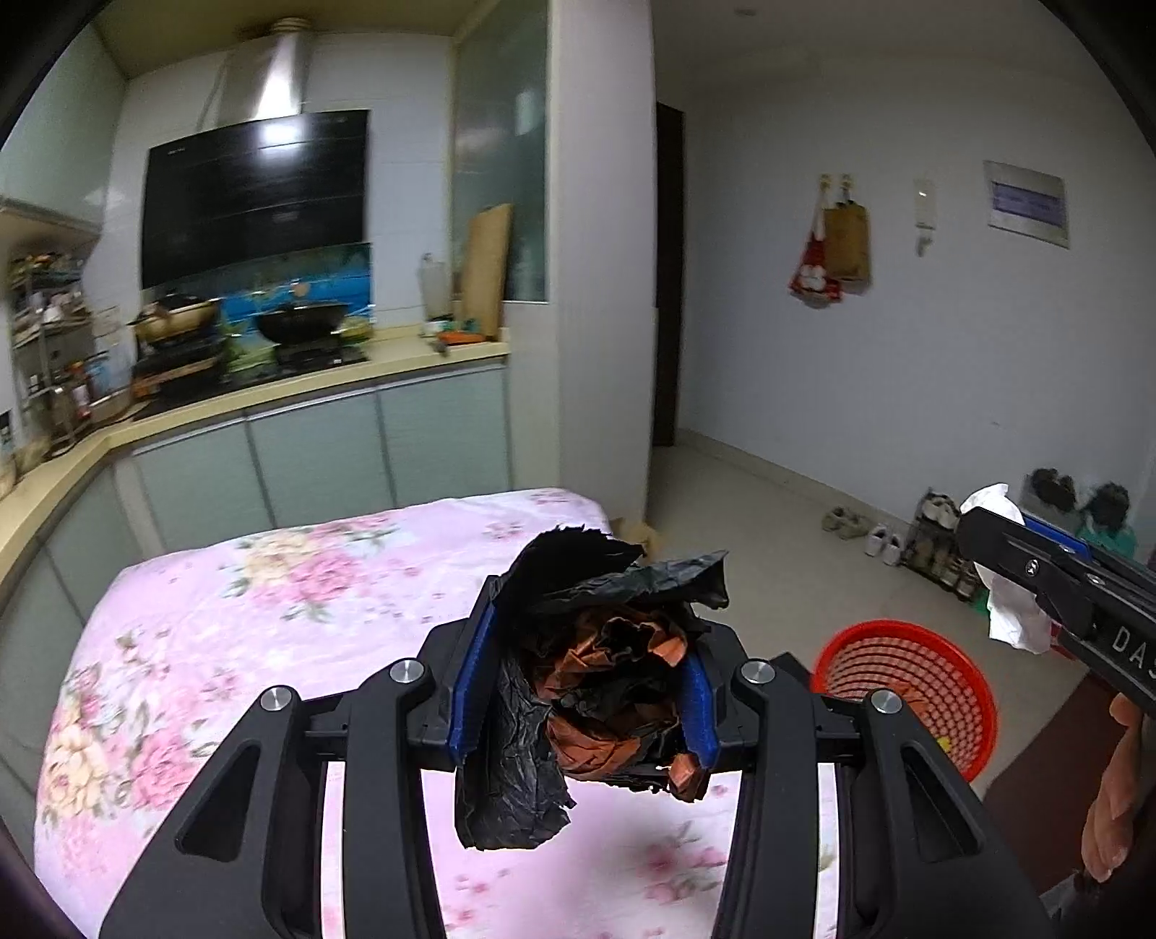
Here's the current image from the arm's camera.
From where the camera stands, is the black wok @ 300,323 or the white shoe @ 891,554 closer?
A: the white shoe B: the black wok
B
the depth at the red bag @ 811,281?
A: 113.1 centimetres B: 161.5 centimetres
B
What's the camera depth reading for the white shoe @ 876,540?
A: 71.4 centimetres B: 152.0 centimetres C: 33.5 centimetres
B
